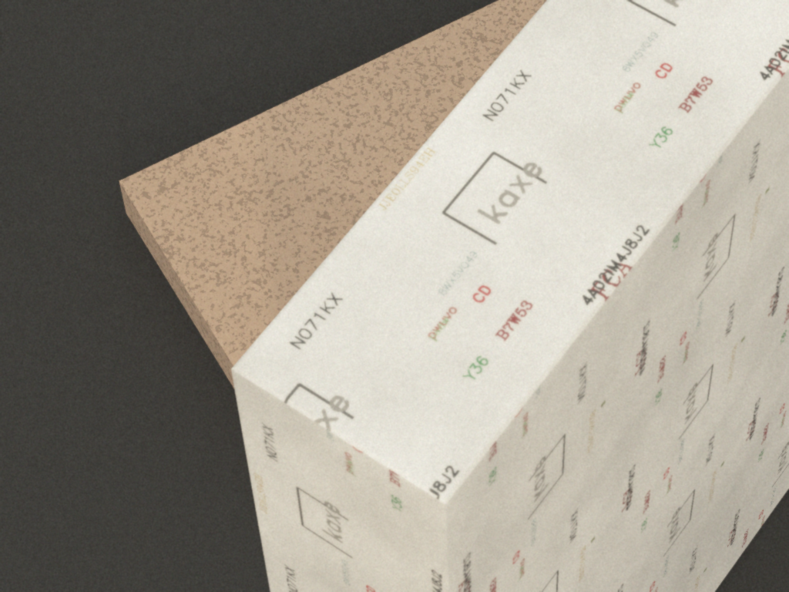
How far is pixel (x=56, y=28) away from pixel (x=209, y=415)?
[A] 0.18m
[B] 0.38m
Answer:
[A] 0.18m
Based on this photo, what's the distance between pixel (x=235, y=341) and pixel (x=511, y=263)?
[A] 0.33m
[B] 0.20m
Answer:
[A] 0.33m
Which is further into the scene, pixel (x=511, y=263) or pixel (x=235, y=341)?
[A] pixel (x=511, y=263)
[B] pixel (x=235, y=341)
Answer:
[B] pixel (x=235, y=341)
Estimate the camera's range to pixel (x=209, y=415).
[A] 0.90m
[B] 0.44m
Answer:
[A] 0.90m
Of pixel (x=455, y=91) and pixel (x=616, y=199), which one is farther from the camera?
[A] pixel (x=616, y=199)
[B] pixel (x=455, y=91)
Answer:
[B] pixel (x=455, y=91)
